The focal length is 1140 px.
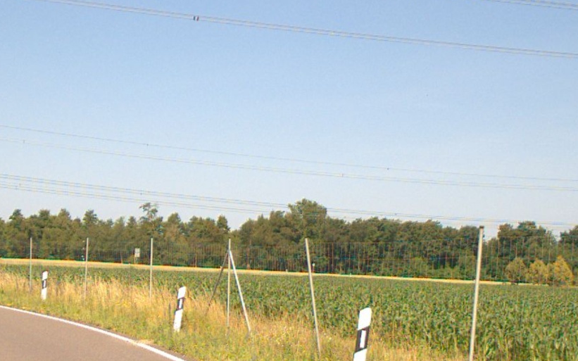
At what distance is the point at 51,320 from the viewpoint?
26.8 metres

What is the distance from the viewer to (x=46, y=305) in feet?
96.7

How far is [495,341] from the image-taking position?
2493cm

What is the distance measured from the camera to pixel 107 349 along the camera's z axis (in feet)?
62.5

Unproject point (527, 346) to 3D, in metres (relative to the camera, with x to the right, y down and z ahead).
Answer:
(4.98, 3.32, 24.00)

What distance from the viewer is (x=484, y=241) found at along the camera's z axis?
12068 mm

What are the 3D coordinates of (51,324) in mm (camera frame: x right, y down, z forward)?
(-5414, 3113, 25478)

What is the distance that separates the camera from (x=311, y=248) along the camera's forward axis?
1675 cm

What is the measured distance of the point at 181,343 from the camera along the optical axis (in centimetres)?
1898

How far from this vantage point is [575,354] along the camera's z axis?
22895 mm

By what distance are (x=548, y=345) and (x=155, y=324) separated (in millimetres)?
8266

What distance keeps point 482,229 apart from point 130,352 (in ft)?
26.5

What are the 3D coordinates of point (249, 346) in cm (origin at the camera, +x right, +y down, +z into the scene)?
(-59, 238, 1699)

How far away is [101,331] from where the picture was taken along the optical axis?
2309 cm
